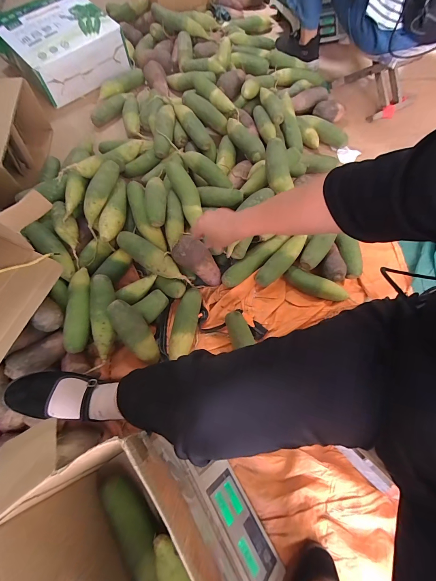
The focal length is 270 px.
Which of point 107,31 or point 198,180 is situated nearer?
point 198,180

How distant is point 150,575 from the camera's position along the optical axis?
1.325 feet

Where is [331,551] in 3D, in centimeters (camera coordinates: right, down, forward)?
(22.8, 52.3, 53.8)

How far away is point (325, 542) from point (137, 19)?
1.96 meters

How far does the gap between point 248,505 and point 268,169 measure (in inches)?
31.82

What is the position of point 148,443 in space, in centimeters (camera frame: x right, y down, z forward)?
(-8.9, 19.5, 34.1)

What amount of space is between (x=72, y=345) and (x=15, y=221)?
0.28 m

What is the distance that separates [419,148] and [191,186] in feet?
1.99

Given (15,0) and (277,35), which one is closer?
(277,35)

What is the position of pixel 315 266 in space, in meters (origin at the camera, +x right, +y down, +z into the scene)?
(0.268, -0.065, 0.735)

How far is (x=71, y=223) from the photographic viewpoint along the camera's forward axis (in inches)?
27.64

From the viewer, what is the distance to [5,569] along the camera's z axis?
0.804 feet

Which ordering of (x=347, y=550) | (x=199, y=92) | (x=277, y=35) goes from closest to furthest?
(x=347, y=550), (x=199, y=92), (x=277, y=35)

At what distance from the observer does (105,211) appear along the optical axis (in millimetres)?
710

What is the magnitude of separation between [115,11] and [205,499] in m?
1.87

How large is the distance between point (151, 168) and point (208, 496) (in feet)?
2.99

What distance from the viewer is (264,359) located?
0.33m

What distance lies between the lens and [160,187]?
73.6cm

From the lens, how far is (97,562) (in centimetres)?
35.5

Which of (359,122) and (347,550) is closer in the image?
(347,550)

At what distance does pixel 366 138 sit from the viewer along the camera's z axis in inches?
40.38

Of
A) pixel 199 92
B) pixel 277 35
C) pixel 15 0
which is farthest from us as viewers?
pixel 15 0

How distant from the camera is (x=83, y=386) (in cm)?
54.8
